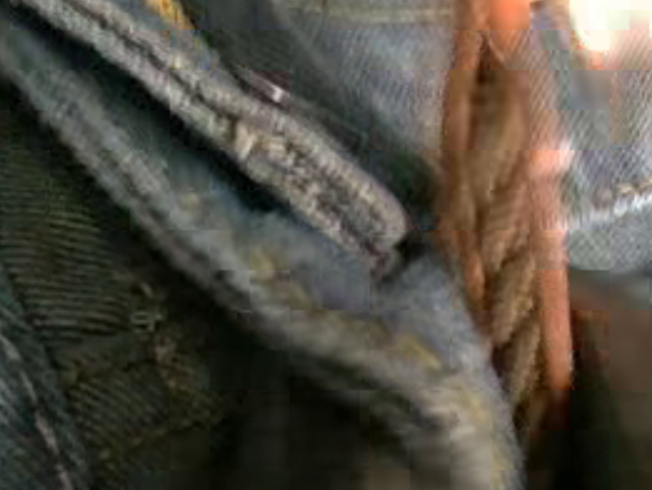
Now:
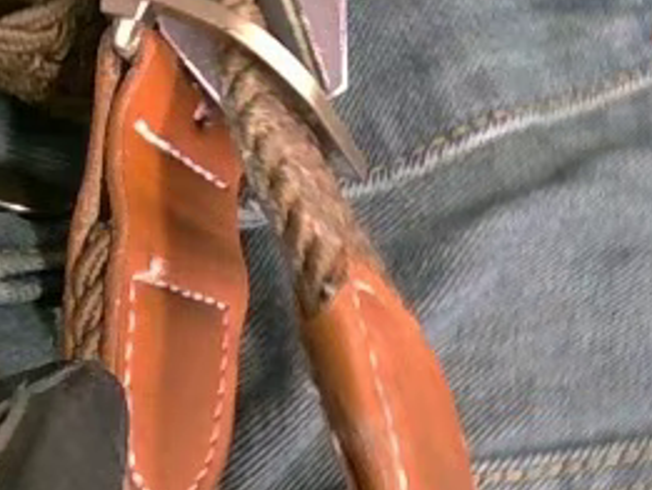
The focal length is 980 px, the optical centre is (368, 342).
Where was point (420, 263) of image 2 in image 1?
hidden
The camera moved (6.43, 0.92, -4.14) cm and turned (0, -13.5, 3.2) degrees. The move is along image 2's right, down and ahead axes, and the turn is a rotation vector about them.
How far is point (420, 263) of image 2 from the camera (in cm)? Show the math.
Match in image 1: hidden, so can't triangulate
Depth ≈ 17.6 cm
